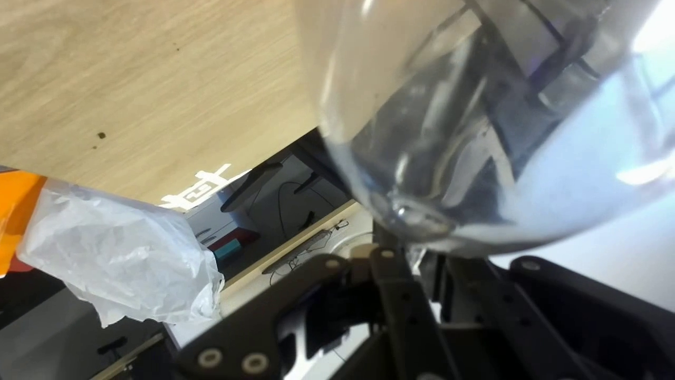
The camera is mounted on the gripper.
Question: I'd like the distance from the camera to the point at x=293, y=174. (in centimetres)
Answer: 164.8 centimetres

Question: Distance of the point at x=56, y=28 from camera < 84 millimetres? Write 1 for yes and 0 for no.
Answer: 0

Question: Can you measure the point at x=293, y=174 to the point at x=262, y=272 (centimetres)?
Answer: 42.7 centimetres

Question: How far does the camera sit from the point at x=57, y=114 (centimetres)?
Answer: 21.8 centimetres

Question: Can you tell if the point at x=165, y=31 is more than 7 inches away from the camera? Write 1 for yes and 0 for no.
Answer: 1

